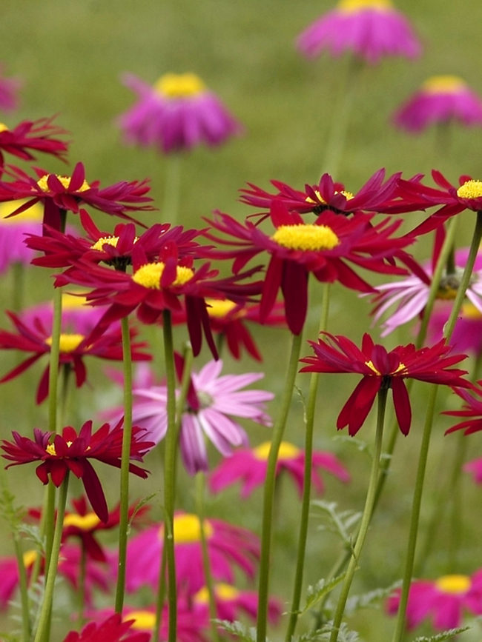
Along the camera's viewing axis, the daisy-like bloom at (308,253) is 49.5 centimeters out.
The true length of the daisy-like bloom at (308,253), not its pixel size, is 6.1 centimeters.
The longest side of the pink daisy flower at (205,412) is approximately 6.1 centimeters.
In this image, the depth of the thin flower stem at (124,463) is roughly 49.9 centimeters.
